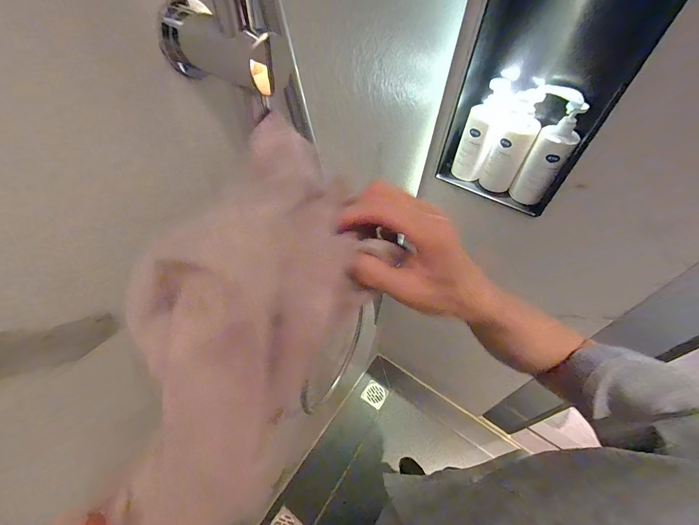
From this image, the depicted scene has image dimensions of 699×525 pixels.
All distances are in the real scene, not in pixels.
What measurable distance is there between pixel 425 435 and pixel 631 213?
1.148 metres

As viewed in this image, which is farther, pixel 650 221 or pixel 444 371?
pixel 444 371

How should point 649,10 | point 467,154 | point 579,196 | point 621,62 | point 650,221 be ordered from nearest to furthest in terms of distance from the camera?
point 649,10 → point 621,62 → point 650,221 → point 579,196 → point 467,154

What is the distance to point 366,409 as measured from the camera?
4.343 feet

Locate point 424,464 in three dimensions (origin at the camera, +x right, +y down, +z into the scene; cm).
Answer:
(30.9, 82.8, 123.6)

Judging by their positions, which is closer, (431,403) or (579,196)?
(579,196)

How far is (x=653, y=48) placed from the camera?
39.7cm

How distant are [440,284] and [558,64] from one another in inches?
23.76

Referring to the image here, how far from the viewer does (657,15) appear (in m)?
0.386

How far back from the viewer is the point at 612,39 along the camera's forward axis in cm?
45.7

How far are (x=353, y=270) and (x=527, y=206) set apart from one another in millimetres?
588

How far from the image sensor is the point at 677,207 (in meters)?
0.441

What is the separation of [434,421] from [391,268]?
1361mm

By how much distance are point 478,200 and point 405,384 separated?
1.011 meters

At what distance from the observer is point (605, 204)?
535 mm

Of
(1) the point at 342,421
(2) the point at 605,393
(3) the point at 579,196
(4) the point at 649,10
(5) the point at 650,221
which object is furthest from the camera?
(1) the point at 342,421

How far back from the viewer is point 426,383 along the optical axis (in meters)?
1.384

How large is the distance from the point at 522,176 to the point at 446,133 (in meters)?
0.177

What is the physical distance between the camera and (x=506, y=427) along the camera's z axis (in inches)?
49.11

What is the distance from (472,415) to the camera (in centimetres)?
130.3

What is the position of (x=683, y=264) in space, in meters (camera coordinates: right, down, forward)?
(0.590, 0.004, 0.531)

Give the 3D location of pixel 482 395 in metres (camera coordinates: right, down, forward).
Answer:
(0.572, 0.570, 1.295)
